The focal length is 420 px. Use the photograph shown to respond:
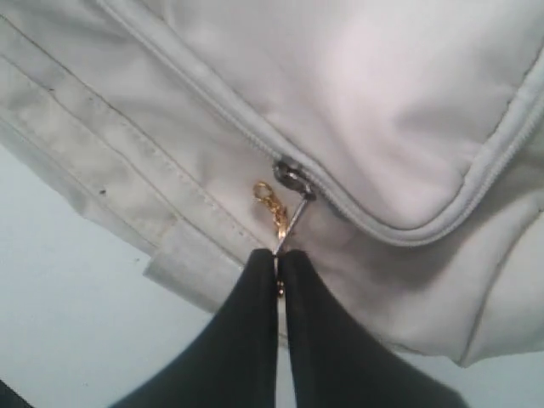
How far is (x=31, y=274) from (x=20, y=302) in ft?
0.075

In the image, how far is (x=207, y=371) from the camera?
0.218 feet

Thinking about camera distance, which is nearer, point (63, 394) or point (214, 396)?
point (214, 396)

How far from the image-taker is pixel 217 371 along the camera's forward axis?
6.7 centimetres

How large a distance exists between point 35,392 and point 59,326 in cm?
5.5

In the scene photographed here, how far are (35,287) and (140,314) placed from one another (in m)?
0.078

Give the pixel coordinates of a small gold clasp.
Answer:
(270, 204)

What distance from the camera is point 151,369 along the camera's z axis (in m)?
0.311

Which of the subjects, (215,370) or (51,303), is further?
(51,303)

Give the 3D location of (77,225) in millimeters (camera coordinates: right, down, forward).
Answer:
(-137, 28, 300)

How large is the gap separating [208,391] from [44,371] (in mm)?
318

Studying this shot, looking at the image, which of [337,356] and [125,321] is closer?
[337,356]

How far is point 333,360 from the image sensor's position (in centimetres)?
7.2

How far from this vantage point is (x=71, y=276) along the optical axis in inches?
12.01

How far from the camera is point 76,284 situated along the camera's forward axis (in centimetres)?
30.6

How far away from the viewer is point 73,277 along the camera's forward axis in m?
0.305

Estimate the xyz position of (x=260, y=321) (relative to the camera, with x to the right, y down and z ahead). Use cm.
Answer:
(-0.2, 2.8, 8.8)

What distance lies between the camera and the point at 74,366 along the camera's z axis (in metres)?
0.313
